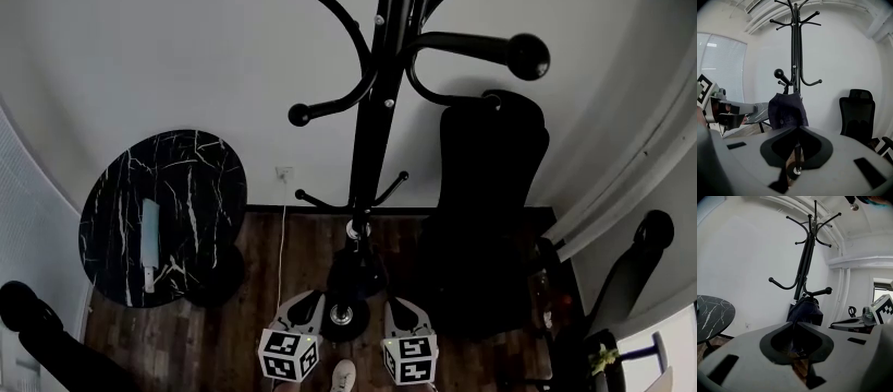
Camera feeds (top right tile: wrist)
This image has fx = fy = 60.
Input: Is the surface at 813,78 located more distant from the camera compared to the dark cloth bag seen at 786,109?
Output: Yes.
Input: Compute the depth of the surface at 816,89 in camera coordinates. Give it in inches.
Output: ~31.2 inches.
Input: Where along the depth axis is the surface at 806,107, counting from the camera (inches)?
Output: ~35.4 inches.
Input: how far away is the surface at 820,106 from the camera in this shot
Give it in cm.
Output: ~80.9 centimeters.
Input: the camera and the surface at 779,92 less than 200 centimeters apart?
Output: Yes.
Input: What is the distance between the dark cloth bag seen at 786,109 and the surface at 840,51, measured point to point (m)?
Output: ~1.034 meters.
